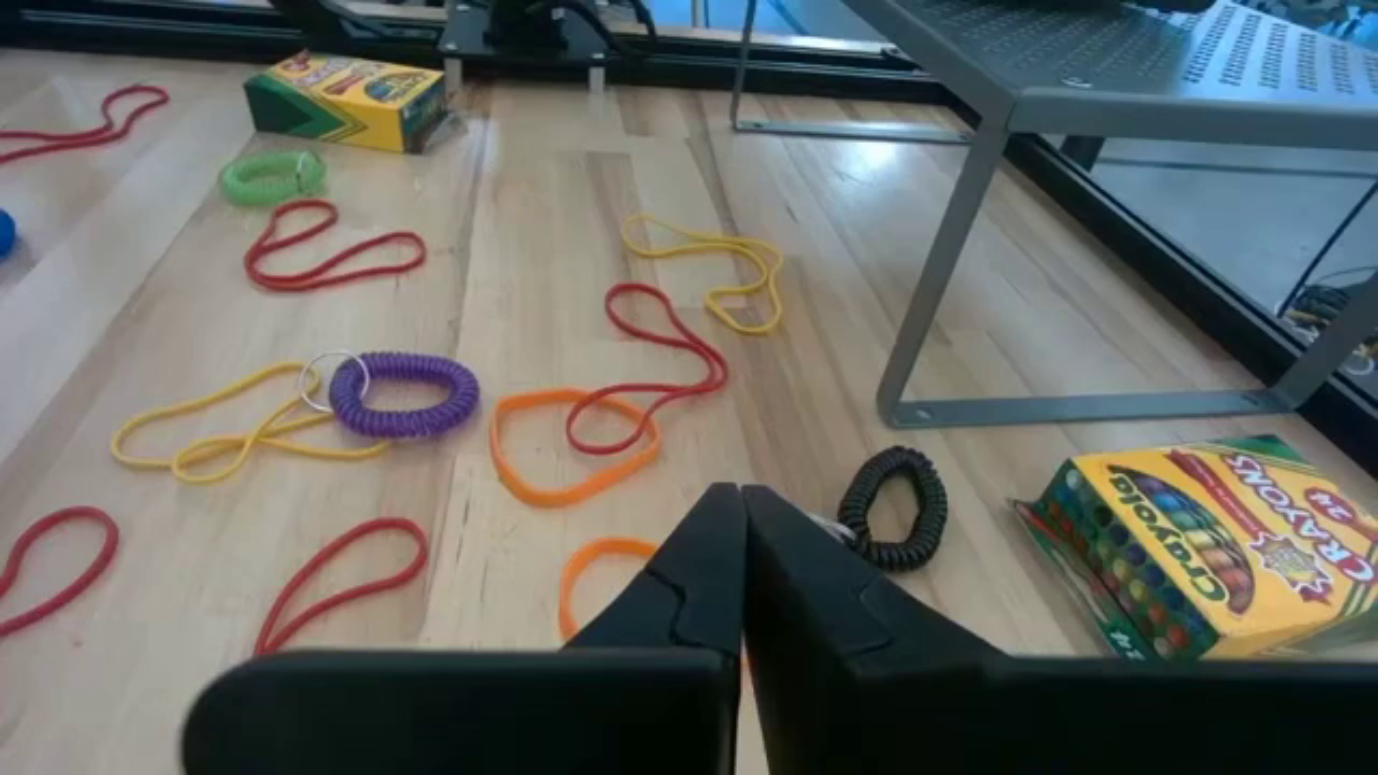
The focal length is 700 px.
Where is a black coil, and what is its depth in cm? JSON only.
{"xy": [901, 461], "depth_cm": 26.2}
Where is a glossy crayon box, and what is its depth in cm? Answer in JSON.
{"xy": [1217, 537], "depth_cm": 22.5}
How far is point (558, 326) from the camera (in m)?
0.315
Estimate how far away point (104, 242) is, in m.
0.324
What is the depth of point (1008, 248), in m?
0.422
